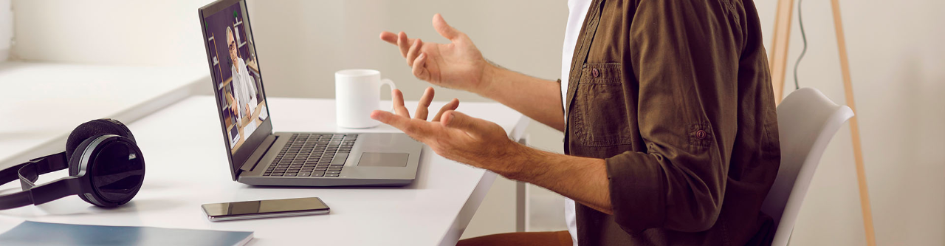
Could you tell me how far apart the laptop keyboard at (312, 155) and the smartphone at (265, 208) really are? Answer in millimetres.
237 mm
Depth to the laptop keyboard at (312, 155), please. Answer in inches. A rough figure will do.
55 in
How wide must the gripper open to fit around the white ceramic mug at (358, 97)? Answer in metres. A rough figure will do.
0.08 m
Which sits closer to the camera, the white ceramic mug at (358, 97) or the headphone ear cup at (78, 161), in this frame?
the headphone ear cup
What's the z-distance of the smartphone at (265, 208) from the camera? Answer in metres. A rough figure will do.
1.17 m
